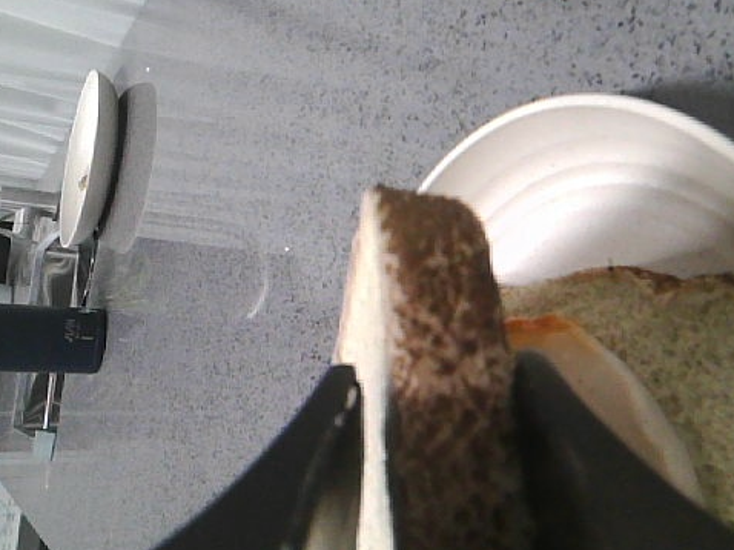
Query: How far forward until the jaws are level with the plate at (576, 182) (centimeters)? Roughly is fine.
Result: 9 centimeters.
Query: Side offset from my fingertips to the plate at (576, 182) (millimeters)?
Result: Right 36 millimeters.
